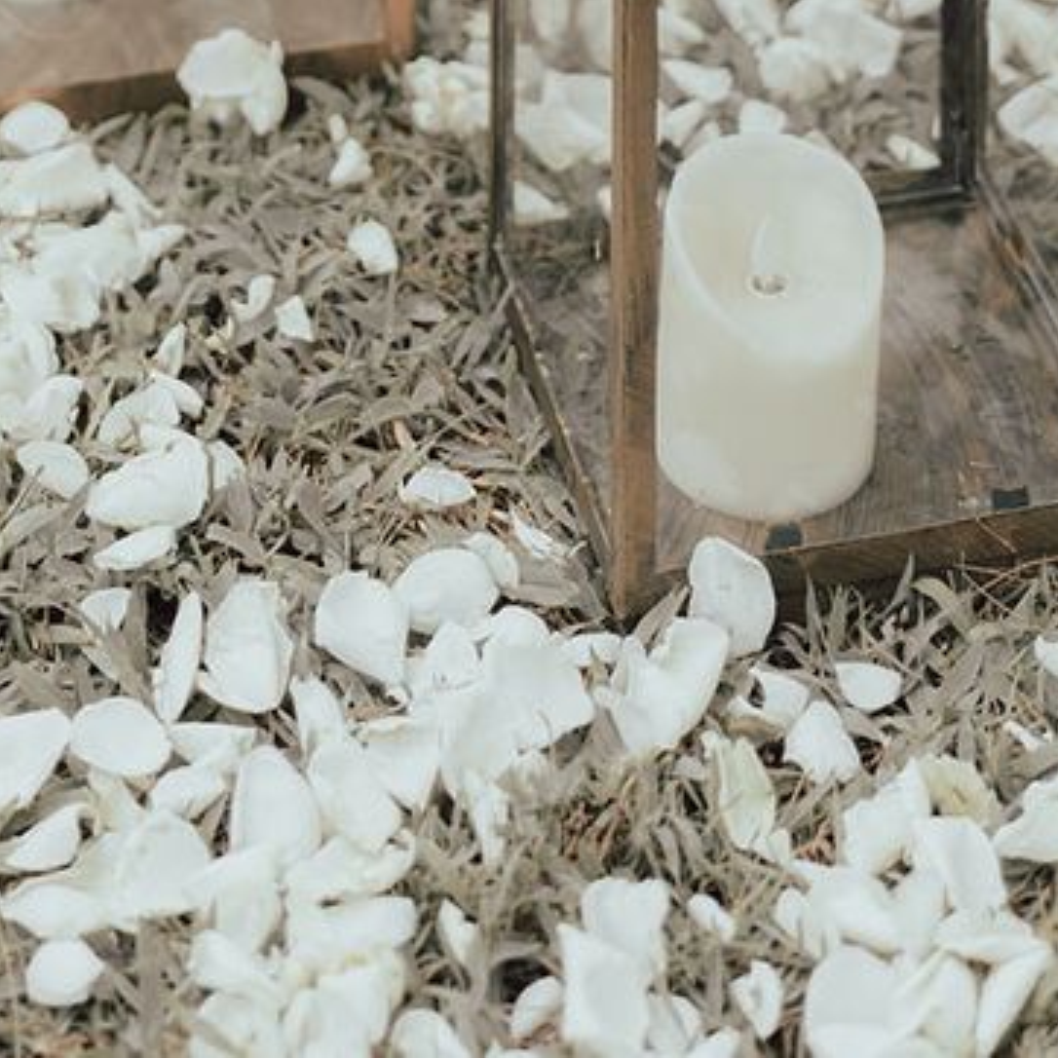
Operator: Tell me how wide the candle inside lantern located at (770, 328) is.
A. 0.07 m
B. 0.03 m
Robot: A
Operator: Length of the candle inside lantern located at (770, 328) (longest side)?
A. 0.13 m
B. 0.28 m
C. 0.62 m
Robot: A
